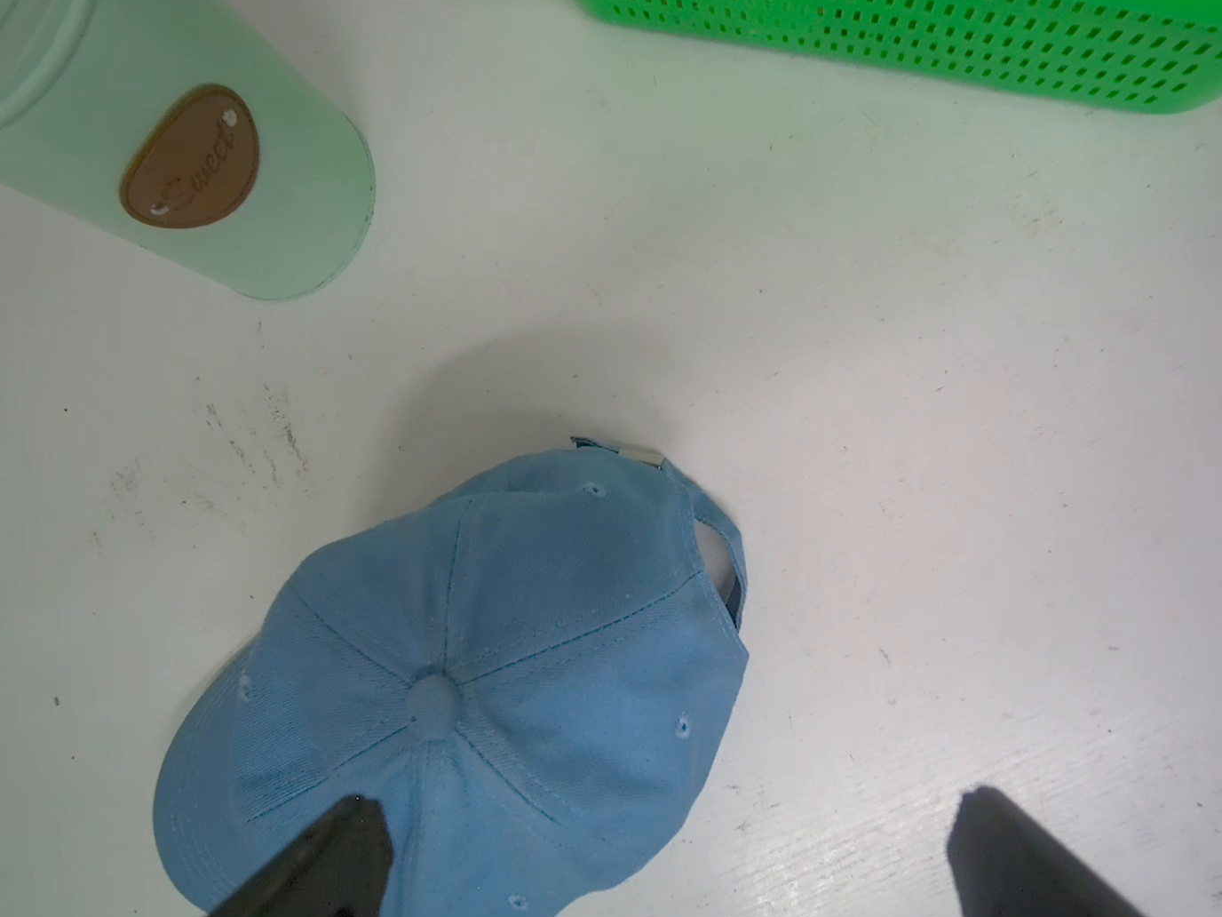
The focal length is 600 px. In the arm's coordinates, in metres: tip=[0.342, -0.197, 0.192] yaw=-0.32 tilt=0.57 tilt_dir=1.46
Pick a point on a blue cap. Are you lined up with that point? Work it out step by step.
Blue cap: at (465, 691)
Spot straight below the gripper: (714, 667)
Offset right in the picture: about -0.069 m
Offset up in the picture: about 0.000 m
Picture right, in the arm's axes = (cos(yaw), sin(yaw)) = (cos(-0.32), sin(-0.32)) = (0.949, -0.315)
Picture up, in the arm's axes = (-sin(yaw), cos(yaw)) = (0.315, 0.949)
Move = offset right * picture right + offset up * picture up = -0.069 * (0.949, -0.315) + 0.000 * (0.315, 0.949) = (-0.065, 0.022) m
Target = tip + move = (0.342, -0.197) + (-0.065, 0.022) = (0.277, -0.175) m
Distance to move = sqrt((-0.065)^2 + 0.022^2) = 0.069 m
Lined up (within 0.02 m)? 0.069 >= 0.02, so no
